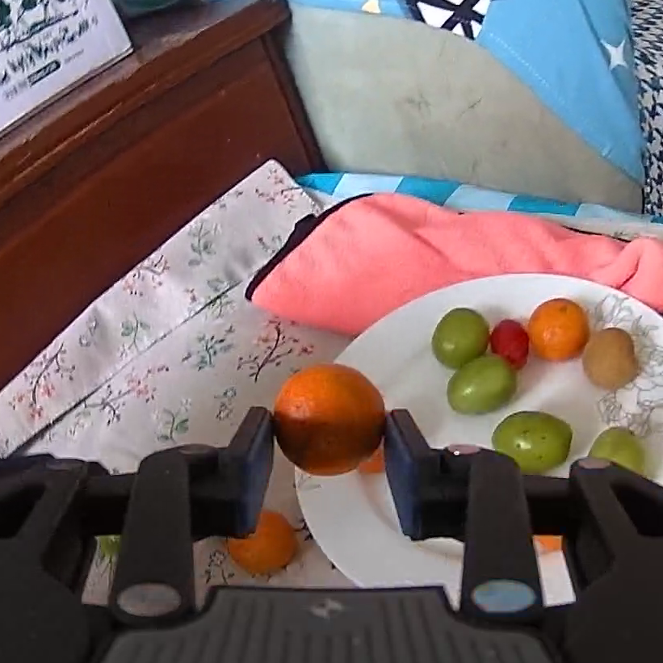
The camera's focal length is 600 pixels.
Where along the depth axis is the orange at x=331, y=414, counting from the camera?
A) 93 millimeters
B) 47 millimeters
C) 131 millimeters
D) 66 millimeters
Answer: C) 131 millimeters
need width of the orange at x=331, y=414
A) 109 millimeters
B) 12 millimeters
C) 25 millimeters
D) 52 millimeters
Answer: C) 25 millimeters
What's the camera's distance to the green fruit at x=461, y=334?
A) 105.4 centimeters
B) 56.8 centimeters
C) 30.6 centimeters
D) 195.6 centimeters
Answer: C) 30.6 centimeters
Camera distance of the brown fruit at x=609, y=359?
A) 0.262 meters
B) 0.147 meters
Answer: A) 0.262 meters
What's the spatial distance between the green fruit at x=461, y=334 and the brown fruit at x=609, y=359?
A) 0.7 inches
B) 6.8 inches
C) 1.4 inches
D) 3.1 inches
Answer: D) 3.1 inches
